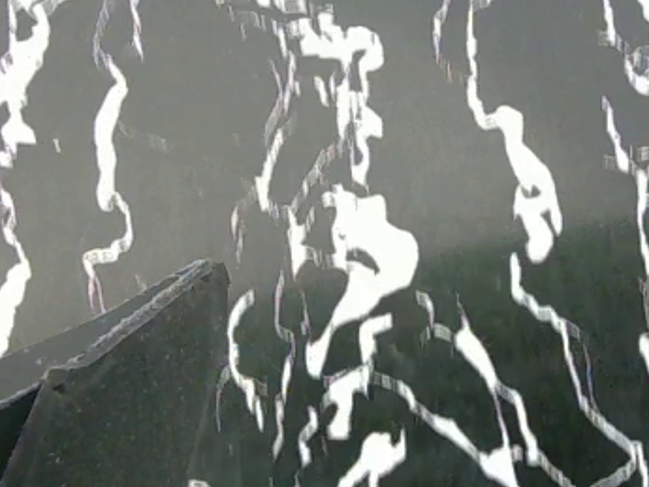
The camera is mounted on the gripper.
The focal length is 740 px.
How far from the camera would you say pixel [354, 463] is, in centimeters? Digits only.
21.1
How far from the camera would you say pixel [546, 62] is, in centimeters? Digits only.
24.0
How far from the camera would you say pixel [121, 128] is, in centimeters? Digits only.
28.0
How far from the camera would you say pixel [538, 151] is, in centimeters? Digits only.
22.9
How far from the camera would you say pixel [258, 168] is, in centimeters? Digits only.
25.7
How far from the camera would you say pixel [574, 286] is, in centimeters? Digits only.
21.0
